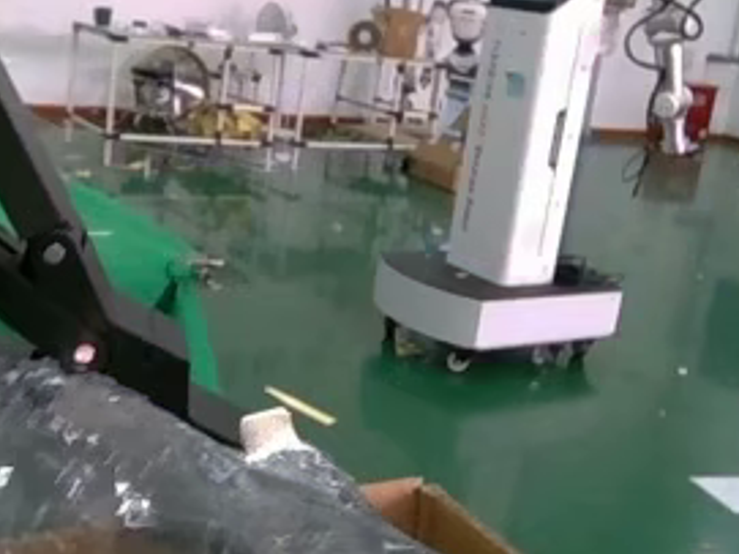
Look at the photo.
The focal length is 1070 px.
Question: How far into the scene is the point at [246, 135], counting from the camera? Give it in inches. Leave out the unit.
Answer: 241.9

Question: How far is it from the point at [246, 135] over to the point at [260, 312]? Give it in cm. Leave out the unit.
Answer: 263.6

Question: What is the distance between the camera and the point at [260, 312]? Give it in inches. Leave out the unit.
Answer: 145.9

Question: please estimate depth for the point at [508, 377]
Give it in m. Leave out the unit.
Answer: 3.448

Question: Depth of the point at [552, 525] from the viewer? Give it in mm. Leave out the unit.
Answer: 2522

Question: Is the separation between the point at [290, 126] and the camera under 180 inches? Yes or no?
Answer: No.

